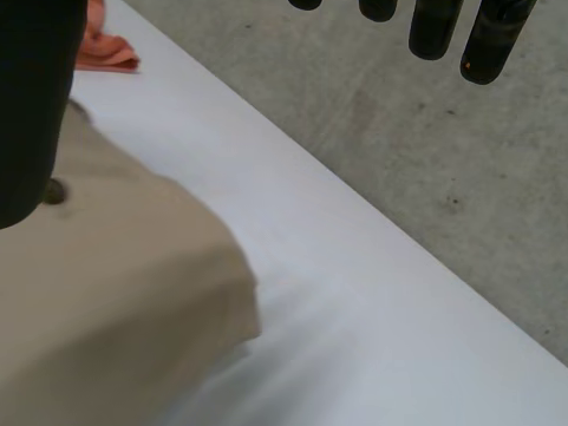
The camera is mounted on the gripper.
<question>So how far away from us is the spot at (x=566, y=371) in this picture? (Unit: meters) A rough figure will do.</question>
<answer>~0.57 meters</answer>
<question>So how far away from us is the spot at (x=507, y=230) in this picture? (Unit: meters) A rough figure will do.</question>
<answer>~0.59 meters</answer>
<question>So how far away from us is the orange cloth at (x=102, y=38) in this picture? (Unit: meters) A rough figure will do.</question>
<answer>~0.52 meters</answer>
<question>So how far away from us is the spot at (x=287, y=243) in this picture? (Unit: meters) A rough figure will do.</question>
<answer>~0.45 meters</answer>
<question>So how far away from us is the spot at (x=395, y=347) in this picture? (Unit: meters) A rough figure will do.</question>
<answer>~0.41 meters</answer>
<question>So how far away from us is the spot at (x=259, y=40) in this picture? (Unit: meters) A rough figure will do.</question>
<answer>~0.73 meters</answer>
